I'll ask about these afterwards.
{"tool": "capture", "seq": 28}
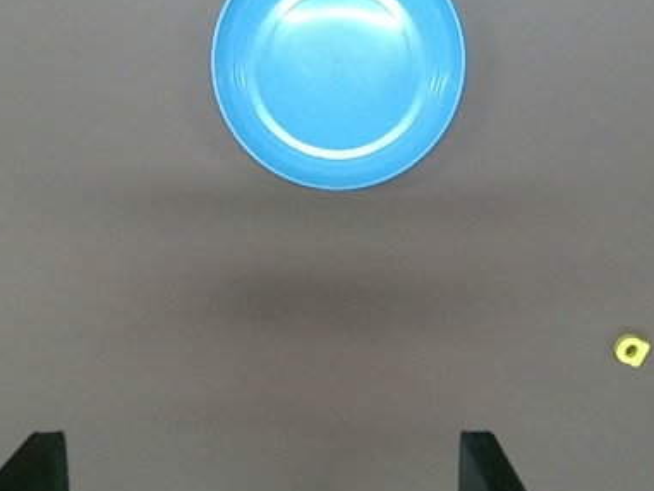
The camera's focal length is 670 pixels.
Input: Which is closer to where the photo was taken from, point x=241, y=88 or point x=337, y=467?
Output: Point x=241, y=88
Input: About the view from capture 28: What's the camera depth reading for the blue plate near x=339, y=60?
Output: 0.529m
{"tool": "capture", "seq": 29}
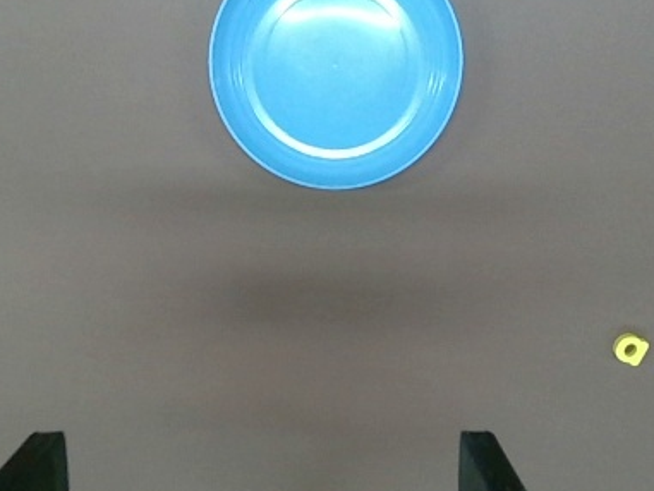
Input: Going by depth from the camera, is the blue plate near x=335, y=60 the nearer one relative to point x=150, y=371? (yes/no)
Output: Yes
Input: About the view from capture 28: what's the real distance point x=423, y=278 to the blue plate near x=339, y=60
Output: 0.199m
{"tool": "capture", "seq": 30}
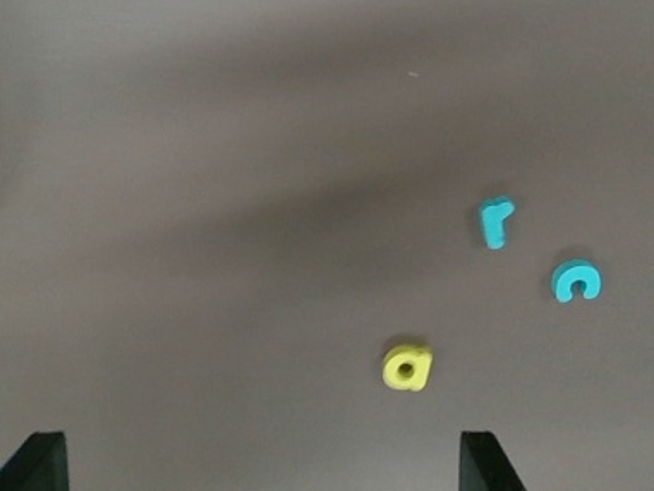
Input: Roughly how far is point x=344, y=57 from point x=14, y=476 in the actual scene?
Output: 0.237m
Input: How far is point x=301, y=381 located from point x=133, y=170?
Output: 0.154m
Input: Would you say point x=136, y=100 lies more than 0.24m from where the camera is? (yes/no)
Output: Yes
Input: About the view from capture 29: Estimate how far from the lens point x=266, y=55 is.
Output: 0.527m
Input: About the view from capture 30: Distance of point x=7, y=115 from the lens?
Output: 0.311m
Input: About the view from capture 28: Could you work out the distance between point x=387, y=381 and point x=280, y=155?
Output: 0.226m
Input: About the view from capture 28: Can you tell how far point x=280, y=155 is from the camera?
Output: 0.543m
